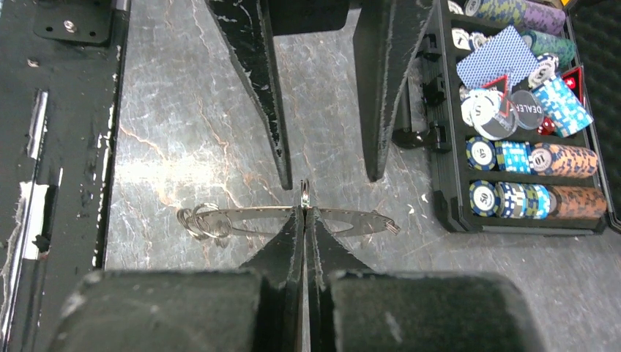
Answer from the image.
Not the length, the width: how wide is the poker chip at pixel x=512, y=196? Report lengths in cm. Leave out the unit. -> 2.7
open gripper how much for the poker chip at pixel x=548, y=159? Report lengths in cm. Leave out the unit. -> 3.5
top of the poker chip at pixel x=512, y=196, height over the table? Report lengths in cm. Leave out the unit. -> 6.8
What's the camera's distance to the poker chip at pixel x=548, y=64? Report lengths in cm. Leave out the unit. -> 39.9
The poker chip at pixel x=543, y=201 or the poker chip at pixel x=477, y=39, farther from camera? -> poker chip at pixel x=477, y=39
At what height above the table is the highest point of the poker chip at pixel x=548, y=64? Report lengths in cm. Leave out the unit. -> 7.3
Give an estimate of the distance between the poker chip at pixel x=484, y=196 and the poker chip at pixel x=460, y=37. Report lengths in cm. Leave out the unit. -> 21.0
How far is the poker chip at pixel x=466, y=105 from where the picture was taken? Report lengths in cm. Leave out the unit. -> 37.0
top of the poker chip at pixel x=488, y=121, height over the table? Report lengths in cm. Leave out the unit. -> 6.9
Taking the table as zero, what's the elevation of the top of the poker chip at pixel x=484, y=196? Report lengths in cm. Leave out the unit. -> 5.4
